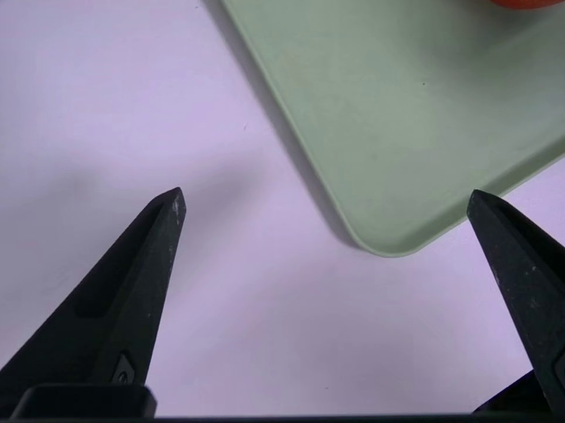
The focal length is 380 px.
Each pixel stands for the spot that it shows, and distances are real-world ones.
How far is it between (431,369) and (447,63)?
0.203 metres

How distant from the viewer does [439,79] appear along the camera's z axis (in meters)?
0.227

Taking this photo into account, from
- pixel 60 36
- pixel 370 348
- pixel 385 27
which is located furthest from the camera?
pixel 370 348

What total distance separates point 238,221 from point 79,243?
3.42 inches

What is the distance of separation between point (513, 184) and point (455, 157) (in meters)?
0.043

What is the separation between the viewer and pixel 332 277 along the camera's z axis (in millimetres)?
237

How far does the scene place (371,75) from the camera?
0.722ft

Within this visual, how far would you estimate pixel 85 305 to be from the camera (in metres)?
0.079

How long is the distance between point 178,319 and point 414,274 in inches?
5.93

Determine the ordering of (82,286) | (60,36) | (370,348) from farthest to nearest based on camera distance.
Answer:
(370,348), (60,36), (82,286)

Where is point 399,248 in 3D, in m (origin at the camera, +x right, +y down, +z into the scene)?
(0.073, 0.023, 0.234)

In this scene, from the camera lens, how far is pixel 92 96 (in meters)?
0.203

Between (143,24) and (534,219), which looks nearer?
(143,24)

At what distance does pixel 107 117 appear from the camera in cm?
20.5

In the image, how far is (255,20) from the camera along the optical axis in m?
0.207

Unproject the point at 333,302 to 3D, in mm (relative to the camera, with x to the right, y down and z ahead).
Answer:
(33, 58, 239)

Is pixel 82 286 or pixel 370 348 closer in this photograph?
pixel 82 286

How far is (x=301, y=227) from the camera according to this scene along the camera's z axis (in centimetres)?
22.9

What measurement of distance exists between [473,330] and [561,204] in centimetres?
10.8

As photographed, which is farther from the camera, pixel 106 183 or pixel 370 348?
pixel 370 348

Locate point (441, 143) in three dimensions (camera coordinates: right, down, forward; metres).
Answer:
(0.100, -0.043, 0.232)

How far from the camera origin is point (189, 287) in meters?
0.224

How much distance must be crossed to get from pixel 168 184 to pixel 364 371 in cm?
17.3
